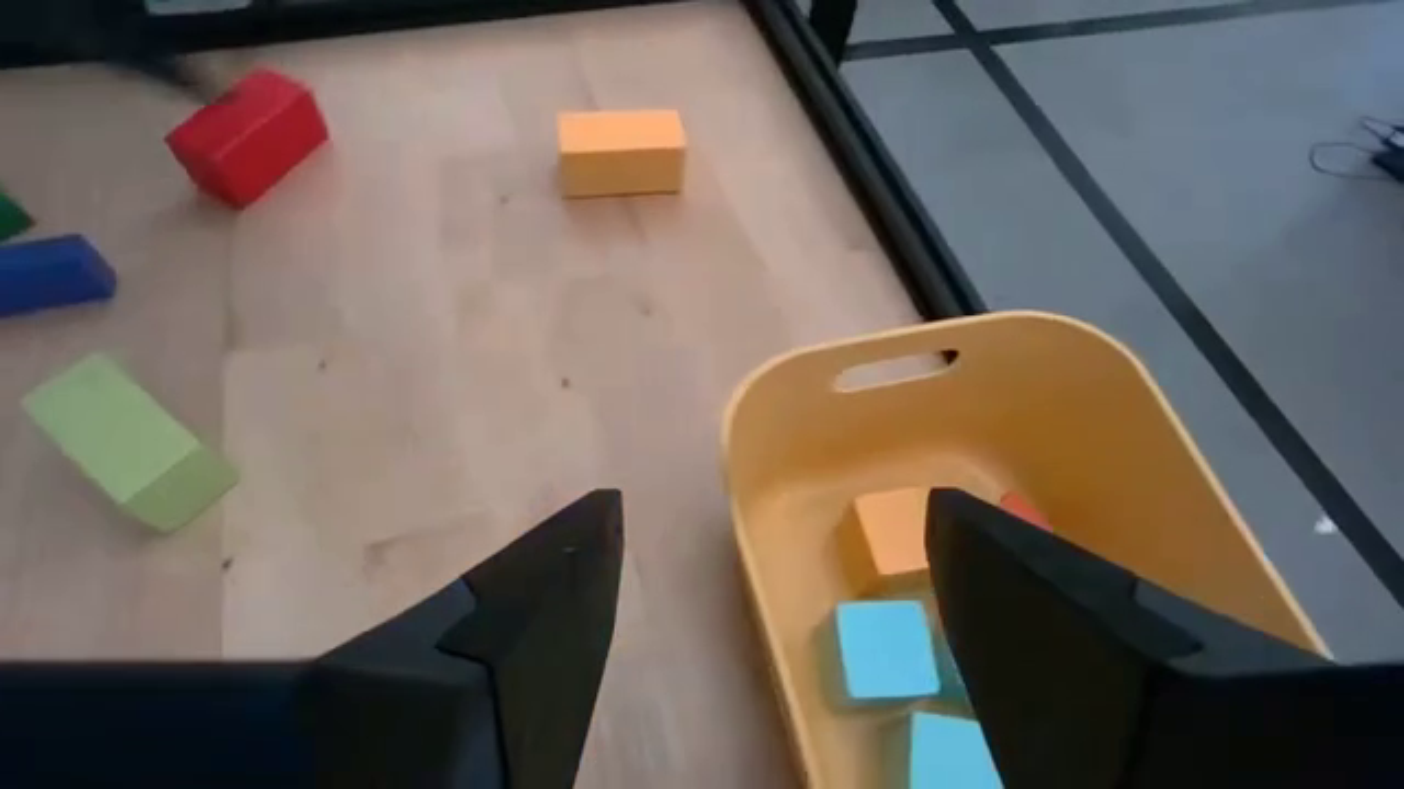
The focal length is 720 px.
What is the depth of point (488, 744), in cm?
6.0
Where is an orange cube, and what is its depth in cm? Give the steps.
Position in the image: (621, 145)
Opposite edges: (561, 155), (683, 151)
Apparent size = sqrt((683 - 561)^2 + (155 - 151)^2) = 122 px
Physical size: about 5.8 cm
Distance = focal length * physical size / apparent size = 720 * 5.8 / 122 = 34.2 cm
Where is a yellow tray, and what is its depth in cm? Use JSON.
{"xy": [1040, 419], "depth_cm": 26.4}
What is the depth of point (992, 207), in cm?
166.2
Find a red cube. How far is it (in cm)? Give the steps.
Position in the image: (255, 132)
Opposite edges: (194, 181), (308, 92)
Apparent size = sqrt((308 - 194)^2 + (181 - 92)^2) = 145 px
Physical size: about 6.6 cm
Distance = focal length * physical size / apparent size = 720 * 6.6 / 145 = 32.8 cm
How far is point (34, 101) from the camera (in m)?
0.356
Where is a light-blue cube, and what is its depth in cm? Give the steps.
Position in the image: (880, 625)
Opposite edges: (882, 602), (889, 700)
Apparent size = sqrt((889 - 882)^2 + (700 - 602)^2) = 98 px
Physical size: about 3.0 cm
Distance = focal length * physical size / apparent size = 720 * 3.0 / 98 = 22.0 cm
